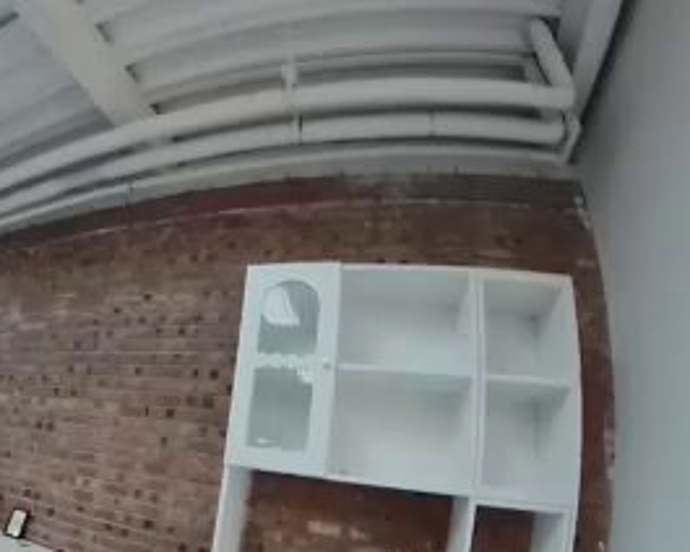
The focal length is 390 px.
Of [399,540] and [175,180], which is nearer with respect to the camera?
[399,540]

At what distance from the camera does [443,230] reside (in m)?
1.734

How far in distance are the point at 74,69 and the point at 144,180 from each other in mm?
592

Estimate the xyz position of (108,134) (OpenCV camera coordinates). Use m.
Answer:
(-0.936, -0.676, 1.534)

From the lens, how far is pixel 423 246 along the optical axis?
5.571 feet

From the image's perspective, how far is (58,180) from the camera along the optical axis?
1.702m

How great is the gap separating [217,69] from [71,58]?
0.609 m

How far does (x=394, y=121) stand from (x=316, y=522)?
1489 millimetres

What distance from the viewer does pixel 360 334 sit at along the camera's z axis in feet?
4.726

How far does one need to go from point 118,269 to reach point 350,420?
51.77 inches

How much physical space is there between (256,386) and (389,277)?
0.540 m

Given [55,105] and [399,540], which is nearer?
[399,540]

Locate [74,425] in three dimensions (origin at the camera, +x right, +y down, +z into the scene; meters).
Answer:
(-1.178, 0.615, 1.367)

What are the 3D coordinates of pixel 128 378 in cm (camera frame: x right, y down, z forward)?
(-90.5, 40.4, 146.7)

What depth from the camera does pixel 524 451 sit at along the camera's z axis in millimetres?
1245

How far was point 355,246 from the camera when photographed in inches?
67.27

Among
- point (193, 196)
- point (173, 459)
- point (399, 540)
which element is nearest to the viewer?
point (399, 540)

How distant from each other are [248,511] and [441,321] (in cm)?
96.5

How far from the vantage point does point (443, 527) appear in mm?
1192

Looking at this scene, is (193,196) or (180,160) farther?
(193,196)

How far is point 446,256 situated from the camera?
5.489ft

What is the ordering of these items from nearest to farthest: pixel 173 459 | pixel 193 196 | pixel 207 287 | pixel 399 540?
pixel 399 540, pixel 173 459, pixel 207 287, pixel 193 196

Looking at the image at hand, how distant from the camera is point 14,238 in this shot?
1945mm
